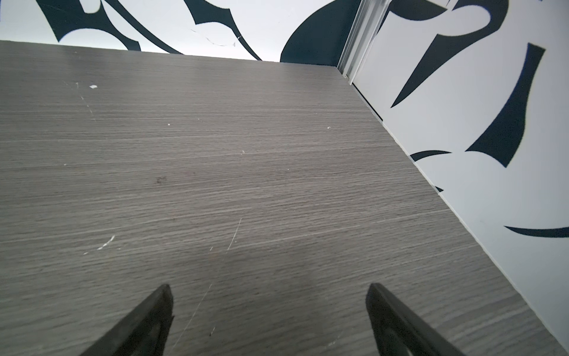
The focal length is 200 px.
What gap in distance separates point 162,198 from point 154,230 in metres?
0.029

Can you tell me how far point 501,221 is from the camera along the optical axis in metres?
0.237

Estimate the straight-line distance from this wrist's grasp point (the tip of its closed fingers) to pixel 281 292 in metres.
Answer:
0.059

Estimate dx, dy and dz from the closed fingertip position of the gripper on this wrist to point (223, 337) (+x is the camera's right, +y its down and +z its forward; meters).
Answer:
(-0.029, 0.042, 0.031)

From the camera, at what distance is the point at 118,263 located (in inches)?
5.54

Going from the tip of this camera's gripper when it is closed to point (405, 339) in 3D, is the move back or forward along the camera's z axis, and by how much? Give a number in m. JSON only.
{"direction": "back", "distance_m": 0.025}

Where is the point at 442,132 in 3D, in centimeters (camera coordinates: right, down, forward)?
(25.0, -6.6, 29.1)

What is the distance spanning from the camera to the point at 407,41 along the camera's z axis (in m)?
0.332

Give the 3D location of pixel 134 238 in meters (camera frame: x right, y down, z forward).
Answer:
(-0.105, 0.041, 0.152)

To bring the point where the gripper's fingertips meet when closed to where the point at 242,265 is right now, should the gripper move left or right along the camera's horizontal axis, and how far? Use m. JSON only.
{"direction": "left", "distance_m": 0.021}

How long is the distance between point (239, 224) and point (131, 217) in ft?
0.286

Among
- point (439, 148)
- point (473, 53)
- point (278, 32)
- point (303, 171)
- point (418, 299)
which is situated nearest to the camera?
point (418, 299)

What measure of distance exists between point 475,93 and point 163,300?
37.7cm

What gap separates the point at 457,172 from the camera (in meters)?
0.276

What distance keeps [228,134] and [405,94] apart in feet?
1.029

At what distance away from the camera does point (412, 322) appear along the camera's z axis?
0.222 ft

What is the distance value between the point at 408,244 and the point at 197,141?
0.238 m

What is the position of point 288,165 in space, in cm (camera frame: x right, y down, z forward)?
(1.9, -1.5, 22.6)

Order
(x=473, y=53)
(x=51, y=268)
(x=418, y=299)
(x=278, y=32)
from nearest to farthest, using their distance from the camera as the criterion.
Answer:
1. (x=51, y=268)
2. (x=418, y=299)
3. (x=473, y=53)
4. (x=278, y=32)

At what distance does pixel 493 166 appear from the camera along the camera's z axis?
23.9 cm

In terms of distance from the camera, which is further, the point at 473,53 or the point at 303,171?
the point at 473,53

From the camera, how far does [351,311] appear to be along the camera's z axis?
14.6cm

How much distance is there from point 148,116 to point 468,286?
0.361 m

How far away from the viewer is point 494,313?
16.2 centimetres

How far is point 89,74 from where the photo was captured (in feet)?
0.882

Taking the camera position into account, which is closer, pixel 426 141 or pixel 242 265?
pixel 242 265

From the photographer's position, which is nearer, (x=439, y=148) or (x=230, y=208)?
(x=230, y=208)
